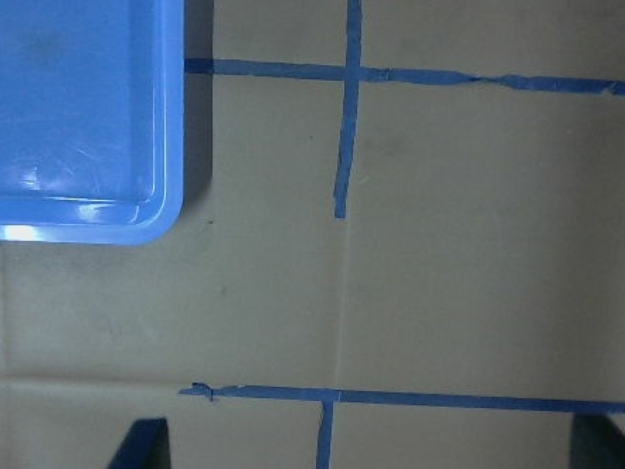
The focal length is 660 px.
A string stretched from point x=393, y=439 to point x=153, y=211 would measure 10 in.
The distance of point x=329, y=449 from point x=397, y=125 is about 10 in.
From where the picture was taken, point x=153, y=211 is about 17 in away.
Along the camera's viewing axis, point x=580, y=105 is 18 in out.
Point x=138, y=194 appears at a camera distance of 18 in.
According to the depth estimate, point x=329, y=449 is 20 in from the camera.
